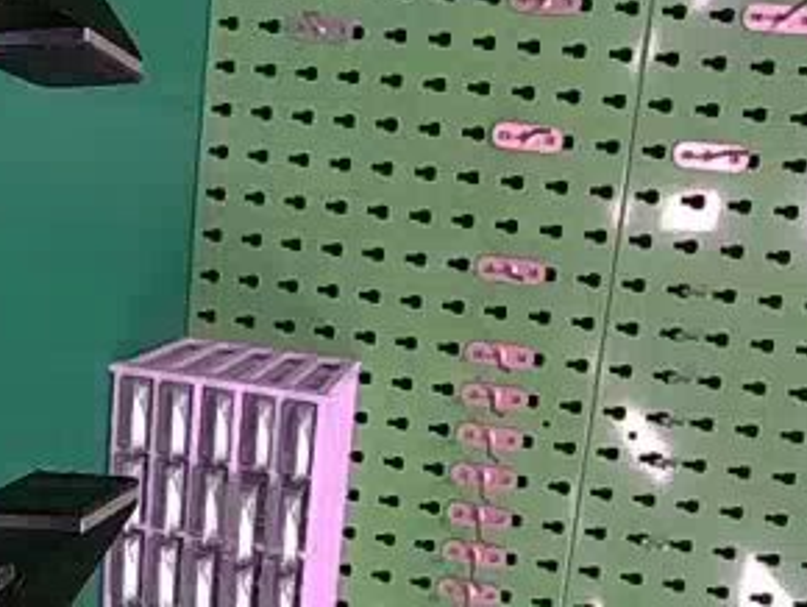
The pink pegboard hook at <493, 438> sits 0.712 m from the camera.
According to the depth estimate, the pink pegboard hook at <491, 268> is 0.697 m from the camera.
